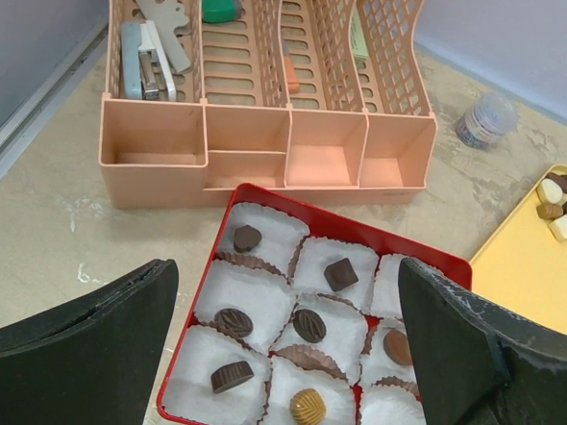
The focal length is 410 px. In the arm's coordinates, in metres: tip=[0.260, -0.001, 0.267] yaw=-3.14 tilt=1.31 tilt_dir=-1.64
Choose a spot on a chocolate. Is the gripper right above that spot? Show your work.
Chocolate: at (234, 372)
Where the gripper would land: (220, 350)
Gap right in the picture ≈ 0.013 m
Gap up in the picture ≈ -0.018 m
Picture right, in the arm's axes = (cos(yaw), sin(yaw)) = (cos(-3.14), sin(-3.14)) = (-1.000, -0.002)
Picture up, in the arm's axes = (-sin(yaw), cos(yaw)) = (0.002, -1.000)
Move = gap right × picture right + gap up × picture up = 0.013 × (-1.000, -0.002) + (-0.018) × (0.002, -1.000) = (-0.013, 0.018) m
Target = tip + move = (0.260, -0.001) + (-0.013, 0.018) = (0.247, 0.017) m
Distance to move = √((-0.013)² + 0.018²) = 0.022 m
Lined up (within 0.02 m)? 0.022 ≥ 0.02, so no
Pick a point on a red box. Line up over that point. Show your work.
Red box: at (333, 227)
Where the gripper would land: (220, 350)
Gap right in the picture ≈ 0.098 m
Gap up in the picture ≈ 0.117 m
Picture right, in the arm's axes = (cos(yaw), sin(yaw)) = (cos(-3.14), sin(-3.14)) = (-1.000, -0.002)
Picture up, in the arm's axes = (-sin(yaw), cos(yaw)) = (0.002, -1.000)
Move = gap right × picture right + gap up × picture up = 0.098 × (-1.000, -0.002) + 0.117 × (0.002, -1.000) = (-0.098, -0.117) m
Target = tip + move = (0.260, -0.001) + (-0.098, -0.117) = (0.162, -0.118) m
Distance to move = √((-0.098)² + (-0.117)²) = 0.153 m
Already lined up (within 0.02 m)? 0.153 ≥ 0.02, so no
